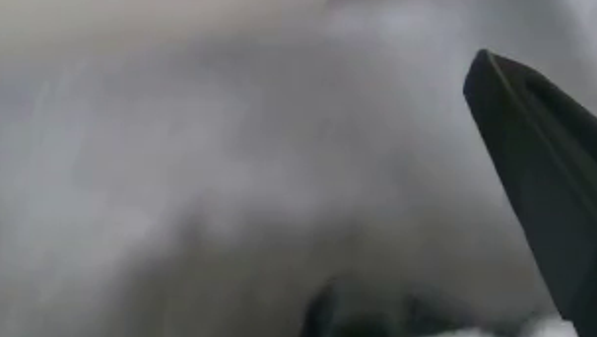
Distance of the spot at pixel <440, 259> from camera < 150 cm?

Yes.

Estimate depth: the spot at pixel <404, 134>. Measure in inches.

31.4 in.

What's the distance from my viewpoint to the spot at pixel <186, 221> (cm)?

72.7 cm.

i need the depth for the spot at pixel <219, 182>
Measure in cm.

74.1 cm.

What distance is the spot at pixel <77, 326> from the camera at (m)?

0.685 m.

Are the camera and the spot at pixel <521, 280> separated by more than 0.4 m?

Yes.

